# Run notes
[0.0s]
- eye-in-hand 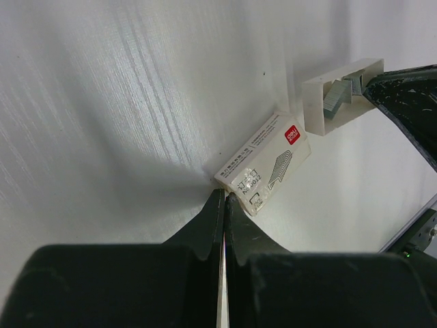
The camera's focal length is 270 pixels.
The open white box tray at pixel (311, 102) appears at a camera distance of 15.1 cm.
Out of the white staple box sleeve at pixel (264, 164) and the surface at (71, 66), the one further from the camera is the white staple box sleeve at pixel (264, 164).
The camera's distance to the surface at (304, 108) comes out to 15.6 cm.
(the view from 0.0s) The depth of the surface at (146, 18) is 10.2 cm.
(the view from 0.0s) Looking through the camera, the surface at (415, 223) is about 36.9 cm away.
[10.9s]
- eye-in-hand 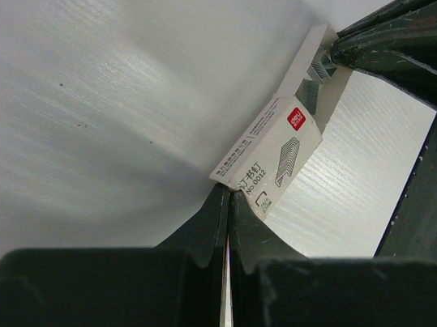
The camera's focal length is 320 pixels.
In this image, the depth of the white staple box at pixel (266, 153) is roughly 14.0 cm.
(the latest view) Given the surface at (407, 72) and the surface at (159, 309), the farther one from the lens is the surface at (407, 72).
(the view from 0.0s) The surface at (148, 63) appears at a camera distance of 10.8 cm.
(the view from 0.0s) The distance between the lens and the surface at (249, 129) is 14.9 cm.
